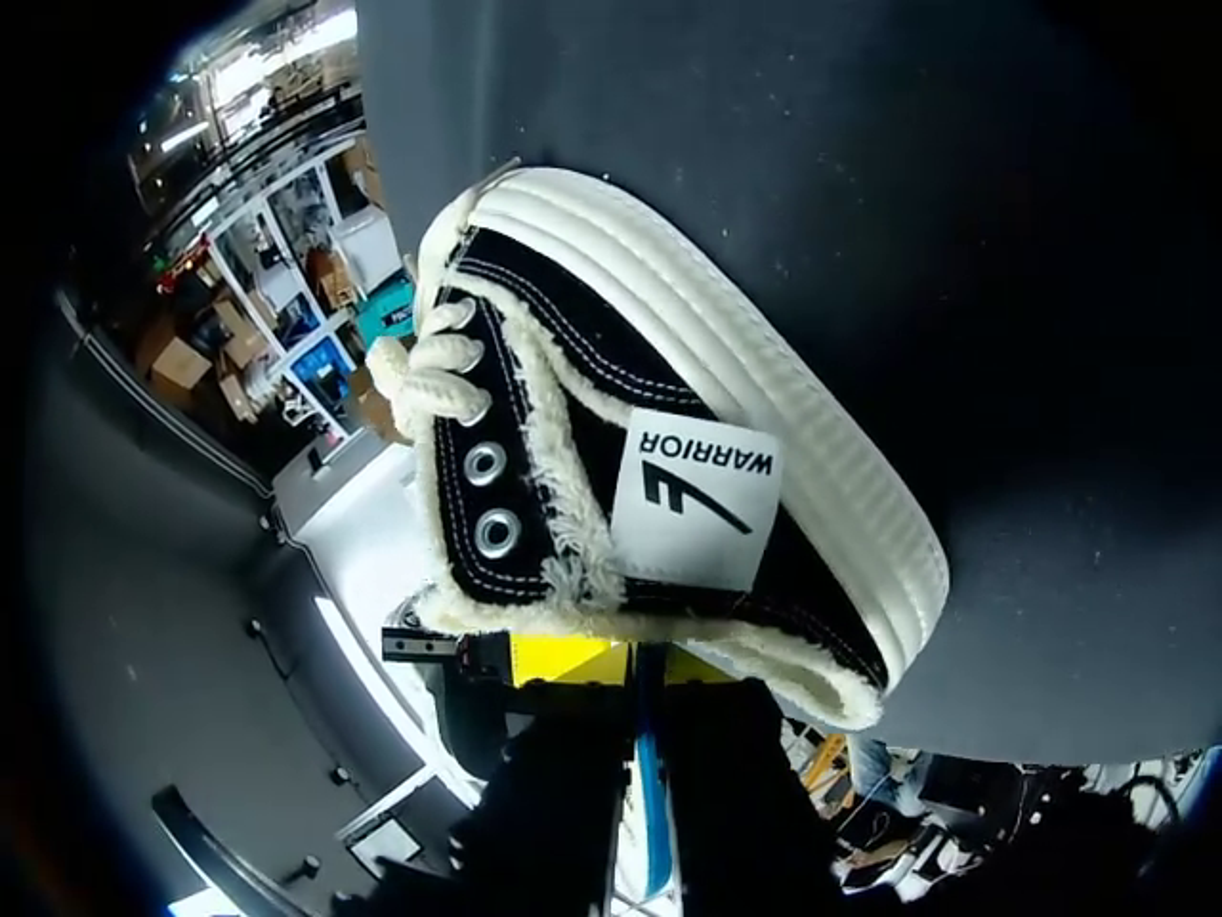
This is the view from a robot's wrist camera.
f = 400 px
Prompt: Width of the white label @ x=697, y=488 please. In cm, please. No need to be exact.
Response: I'd say 3cm.

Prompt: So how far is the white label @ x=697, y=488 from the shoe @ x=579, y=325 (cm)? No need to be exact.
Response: It comes to 5cm.

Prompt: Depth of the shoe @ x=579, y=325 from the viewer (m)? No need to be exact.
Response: Around 0.10m.

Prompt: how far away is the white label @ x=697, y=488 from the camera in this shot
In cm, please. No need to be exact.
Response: Maybe 8cm.

